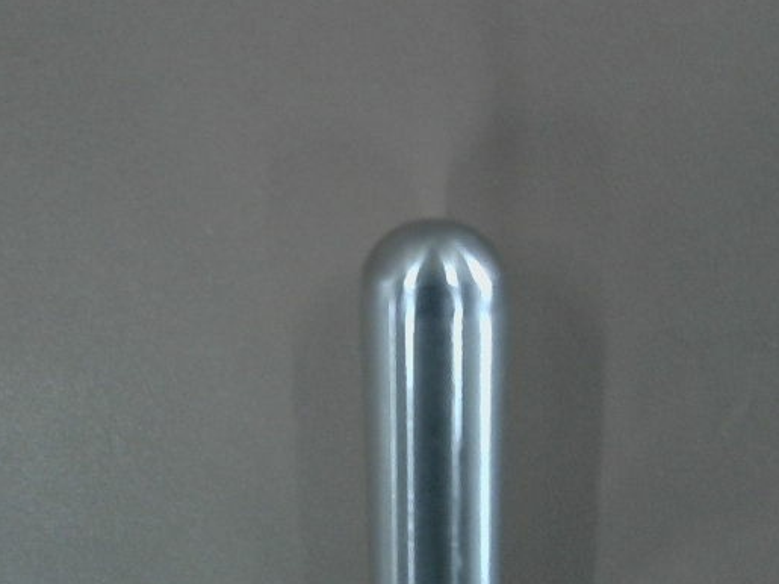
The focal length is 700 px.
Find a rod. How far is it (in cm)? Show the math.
Location: (434, 310)
Endpoints: (369, 440), (499, 440)
Size in the image = 499 − 369 = 130 px
Physical size ≈ 2.7 cm
Distance from the camera = focal length × physical size / size in the image = 700 × 2.7 / 130 = 14.5 cm
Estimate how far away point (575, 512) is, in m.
0.16
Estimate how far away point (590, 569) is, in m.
0.16
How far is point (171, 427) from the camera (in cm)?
15.5
